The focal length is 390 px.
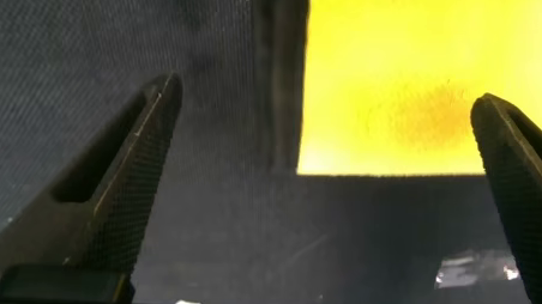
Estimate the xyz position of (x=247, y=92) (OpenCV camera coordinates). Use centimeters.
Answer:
(-0.9, -2.3, 14.8)

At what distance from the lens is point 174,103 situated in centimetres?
11.8

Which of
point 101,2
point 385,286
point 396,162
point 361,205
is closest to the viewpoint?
point 101,2

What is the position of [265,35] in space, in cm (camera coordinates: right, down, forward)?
(-0.2, -4.1, 13.4)

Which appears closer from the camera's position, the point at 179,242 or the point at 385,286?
the point at 179,242

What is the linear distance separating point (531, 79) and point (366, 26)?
2.78 inches

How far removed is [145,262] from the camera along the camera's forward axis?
0.668 ft

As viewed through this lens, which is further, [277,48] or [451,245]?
[451,245]

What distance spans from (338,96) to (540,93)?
0.263 ft

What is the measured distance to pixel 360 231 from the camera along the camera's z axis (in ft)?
0.645

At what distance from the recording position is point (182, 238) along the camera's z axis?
0.195 metres

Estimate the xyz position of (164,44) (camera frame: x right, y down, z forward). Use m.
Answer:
(-0.037, -0.038, 0.136)

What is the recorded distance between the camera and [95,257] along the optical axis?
72 millimetres

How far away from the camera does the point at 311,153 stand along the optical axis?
155mm

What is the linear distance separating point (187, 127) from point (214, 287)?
0.341 feet

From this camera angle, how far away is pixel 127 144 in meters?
0.089

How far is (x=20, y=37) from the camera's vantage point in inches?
5.22

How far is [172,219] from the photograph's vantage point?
0.186 metres

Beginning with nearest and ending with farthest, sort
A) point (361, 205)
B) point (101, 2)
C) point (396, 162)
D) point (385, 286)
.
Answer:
1. point (101, 2)
2. point (396, 162)
3. point (361, 205)
4. point (385, 286)

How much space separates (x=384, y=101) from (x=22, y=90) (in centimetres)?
13.6

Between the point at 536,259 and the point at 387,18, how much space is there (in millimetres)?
86
